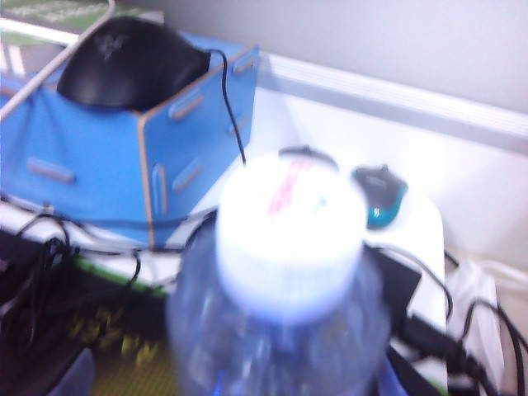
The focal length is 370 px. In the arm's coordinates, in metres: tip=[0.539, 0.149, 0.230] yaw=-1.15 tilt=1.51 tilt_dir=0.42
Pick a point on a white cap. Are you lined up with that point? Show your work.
White cap: at (290, 232)
Spot straight below the gripper: (233, 342)
Error right in the image ≈ 0.009 m
Error up in the image ≈ -0.001 m
Image right, in the arm's axes = (cos(yaw), sin(yaw)) = (cos(-1.15), sin(-1.15)) = (0.408, -0.913)
Image up, in the arm's axes = (-sin(yaw), cos(yaw)) = (0.913, 0.408)
Move = error right * image right + error up * image up = 0.009 * (0.408, -0.913) + (-0.001) * (0.913, 0.408) = (0.003, -0.009) m
Target = tip + move = (0.539, 0.149) + (0.003, -0.009) = (0.542, 0.140) m
Distance to move = sqrt(0.003^2 + (-0.009)^2) = 0.009 m
Lined up (within 0.02 m)? 0.009 < 0.02, so yes
